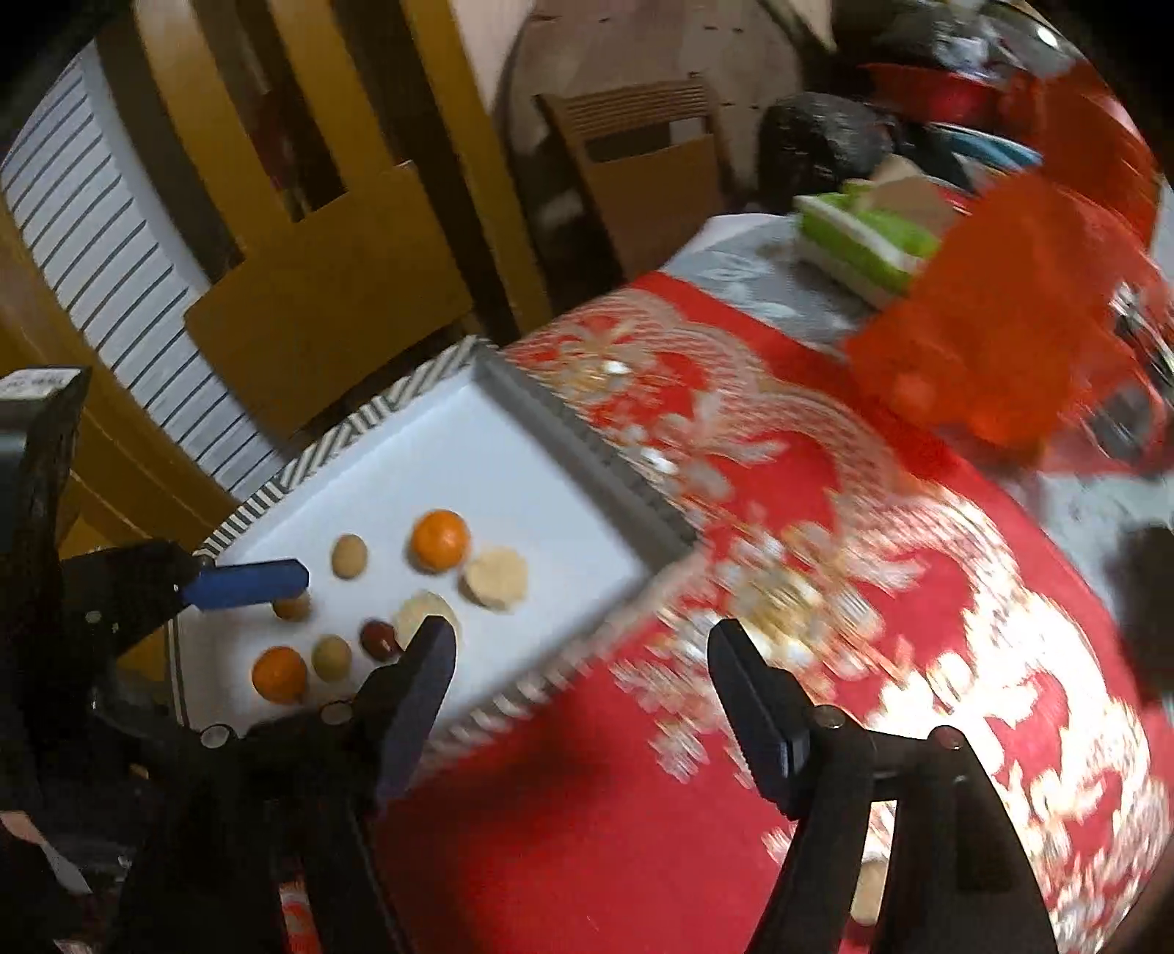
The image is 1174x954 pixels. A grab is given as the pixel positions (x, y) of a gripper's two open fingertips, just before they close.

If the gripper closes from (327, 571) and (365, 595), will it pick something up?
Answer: No

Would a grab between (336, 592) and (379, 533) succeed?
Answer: Yes

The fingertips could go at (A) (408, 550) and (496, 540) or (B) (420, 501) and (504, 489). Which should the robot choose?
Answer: A

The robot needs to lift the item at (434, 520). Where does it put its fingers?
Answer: [[416, 584], [485, 517]]

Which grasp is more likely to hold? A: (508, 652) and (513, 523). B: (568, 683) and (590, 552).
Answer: A

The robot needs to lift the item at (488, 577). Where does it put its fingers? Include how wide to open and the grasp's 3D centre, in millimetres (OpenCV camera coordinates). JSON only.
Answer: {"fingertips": [[496, 630], [511, 542]], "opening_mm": 49, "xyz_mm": [-38, 40, 225]}

